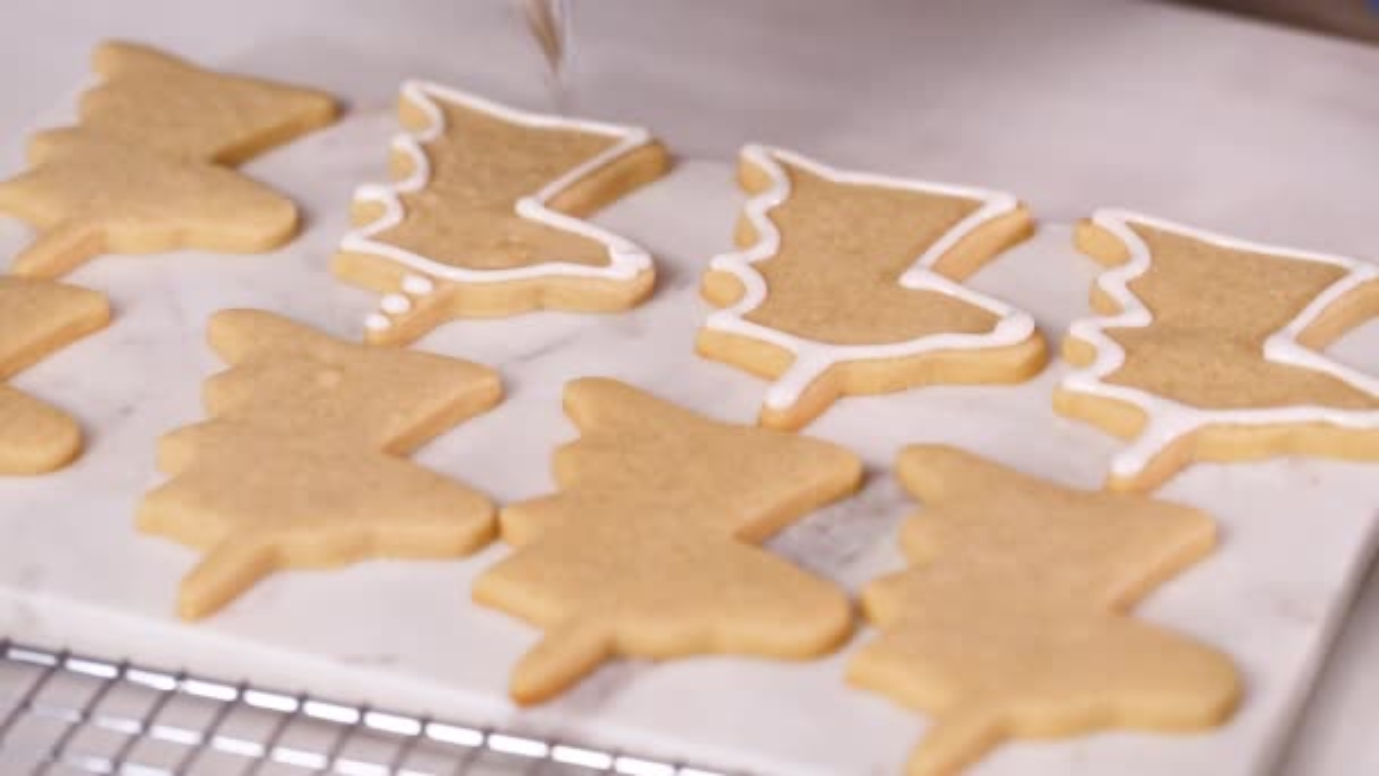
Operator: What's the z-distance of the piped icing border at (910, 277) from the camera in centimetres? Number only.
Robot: 77.0
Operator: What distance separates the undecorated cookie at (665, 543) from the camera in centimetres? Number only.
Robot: 68.4
